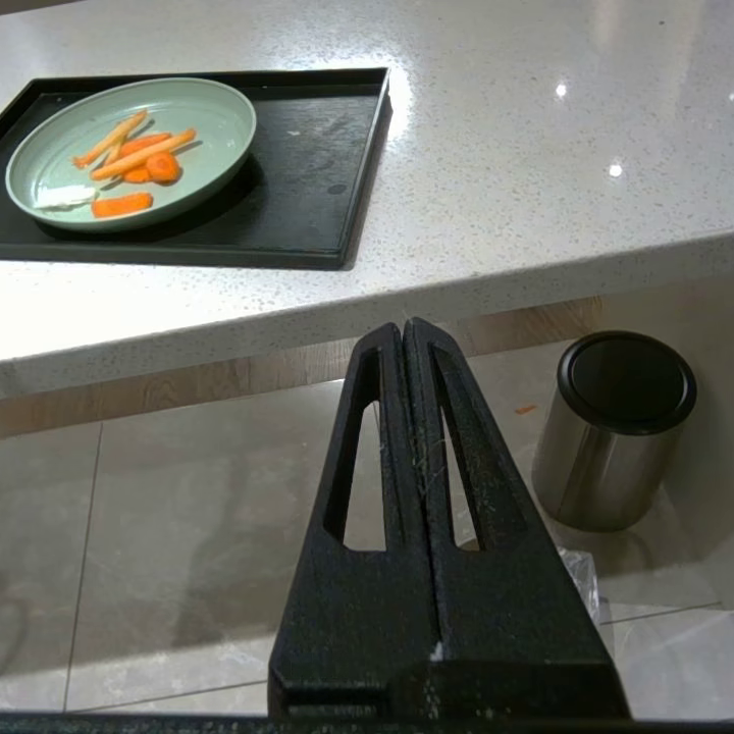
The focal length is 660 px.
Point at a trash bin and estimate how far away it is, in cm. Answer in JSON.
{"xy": [627, 385], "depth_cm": 102.5}
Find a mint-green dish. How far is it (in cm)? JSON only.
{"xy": [188, 103], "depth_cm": 57.0}
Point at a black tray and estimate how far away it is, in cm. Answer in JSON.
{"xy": [278, 220], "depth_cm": 47.4}
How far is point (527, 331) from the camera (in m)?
1.556
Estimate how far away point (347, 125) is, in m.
0.547
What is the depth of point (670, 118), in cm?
52.5
